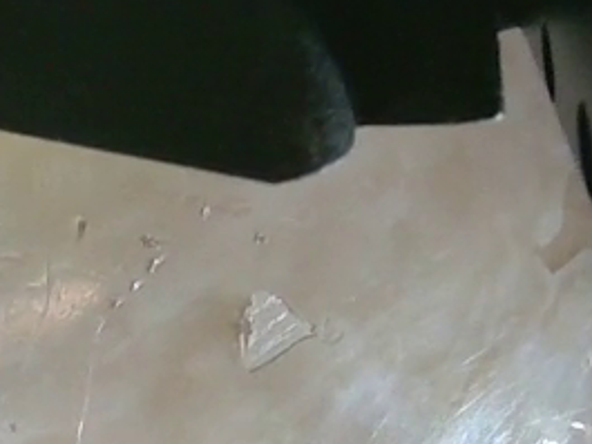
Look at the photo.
Measured in 3D, the distance from the point at (x=155, y=411) to the point at (x=148, y=45) is 9 cm.
When the point at (x=88, y=288) and the point at (x=485, y=284) are compared by camera distance, the farther is the point at (x=485, y=284).
The point at (x=148, y=45) sits 5 cm from the camera.
